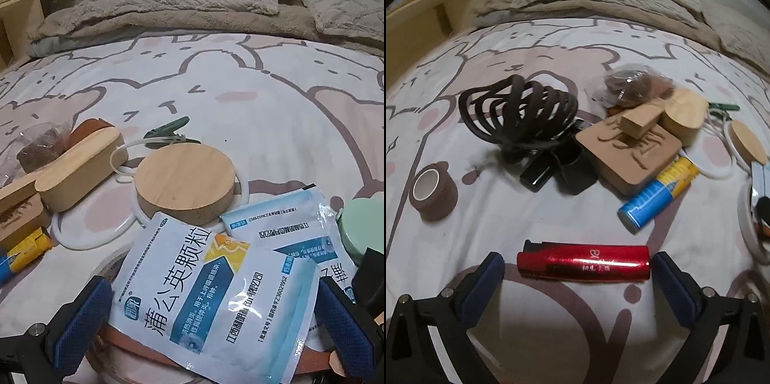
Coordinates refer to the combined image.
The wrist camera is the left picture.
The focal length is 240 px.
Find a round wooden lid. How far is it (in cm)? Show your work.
Position in the image: (186, 180)
Opposite edges: (134, 174), (235, 190)
Apparent span = √((235 − 134)² + (190 − 174)²) = 102 px
Physical span ≈ 6.7 cm
Distance from the camera = focal length × physical span / apparent span = 240 × 6.7 / 102 = 15.8 cm
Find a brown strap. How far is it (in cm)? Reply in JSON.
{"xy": [149, 350], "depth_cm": 8.9}
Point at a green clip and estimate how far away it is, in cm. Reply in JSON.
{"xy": [169, 129], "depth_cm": 18.0}
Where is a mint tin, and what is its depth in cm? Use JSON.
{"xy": [372, 238], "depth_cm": 12.1}
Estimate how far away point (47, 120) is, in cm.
26.7
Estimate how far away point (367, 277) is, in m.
0.10
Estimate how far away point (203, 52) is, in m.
0.36
